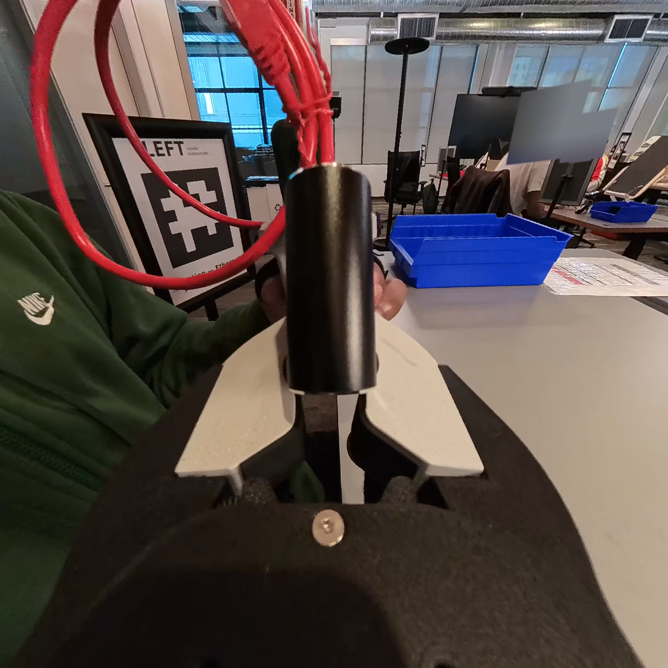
Is the point at (200, 215) nearer the camera than the black cylindrical switch at (328, 278) is?
no

Please tell me the depth of the point at (36, 251) as seen from the camera. Report lengths in m.
0.265 m

For this photo, is the point at (366, 645) or the desk at (542, 361) closer to the camera?
the point at (366, 645)

Tell me the distance from the viewpoint to the point at (90, 37). Report lengths in m.
1.875 m

Give the depth of the point at (128, 184) relative to the camera. Report lengths in m.
0.414 m

Between the point at (325, 278) and the point at (609, 206), which is nearer the lens?
the point at (325, 278)

